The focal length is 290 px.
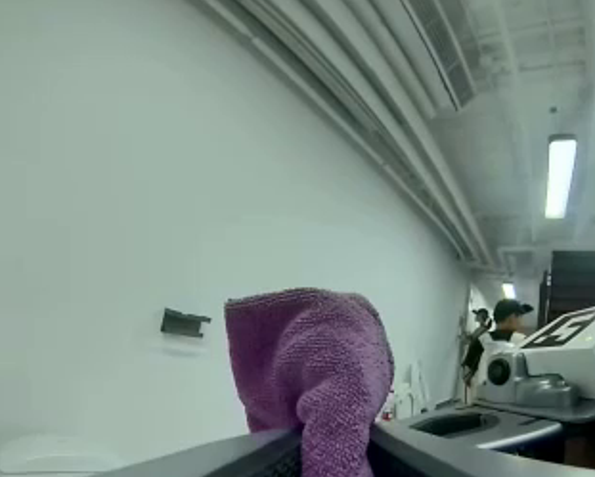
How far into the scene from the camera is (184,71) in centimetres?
123.9

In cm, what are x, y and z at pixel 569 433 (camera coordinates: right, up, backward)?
(13.2, -9.1, -8.5)

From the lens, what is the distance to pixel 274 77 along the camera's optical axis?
161.8 centimetres

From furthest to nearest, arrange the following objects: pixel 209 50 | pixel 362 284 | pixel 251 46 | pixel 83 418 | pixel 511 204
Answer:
pixel 511 204
pixel 362 284
pixel 251 46
pixel 209 50
pixel 83 418

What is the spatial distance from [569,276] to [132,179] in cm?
495.0

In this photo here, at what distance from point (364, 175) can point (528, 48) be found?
1.395m

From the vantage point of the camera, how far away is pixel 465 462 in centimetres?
5.6

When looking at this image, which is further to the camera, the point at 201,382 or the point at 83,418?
the point at 201,382

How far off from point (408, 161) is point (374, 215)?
1.824 feet

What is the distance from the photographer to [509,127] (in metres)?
1.852

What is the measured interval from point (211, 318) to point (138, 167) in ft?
2.193

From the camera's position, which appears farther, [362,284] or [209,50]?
[362,284]

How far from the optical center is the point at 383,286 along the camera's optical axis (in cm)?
228.4

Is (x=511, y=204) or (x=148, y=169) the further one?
(x=511, y=204)

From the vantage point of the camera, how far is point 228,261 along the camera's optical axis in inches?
52.68

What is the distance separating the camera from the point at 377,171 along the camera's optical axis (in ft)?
7.655

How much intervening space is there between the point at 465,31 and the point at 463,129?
0.867 meters

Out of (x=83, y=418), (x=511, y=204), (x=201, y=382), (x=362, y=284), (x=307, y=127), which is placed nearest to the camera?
(x=83, y=418)

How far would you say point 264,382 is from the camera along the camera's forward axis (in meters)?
0.114

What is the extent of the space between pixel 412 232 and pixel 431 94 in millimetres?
1411

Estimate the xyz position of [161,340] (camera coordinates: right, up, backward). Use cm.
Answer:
(-55.6, -39.2, -107.9)

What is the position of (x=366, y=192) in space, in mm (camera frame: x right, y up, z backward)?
(520, 360, -2191)

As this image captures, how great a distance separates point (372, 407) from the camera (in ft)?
0.272
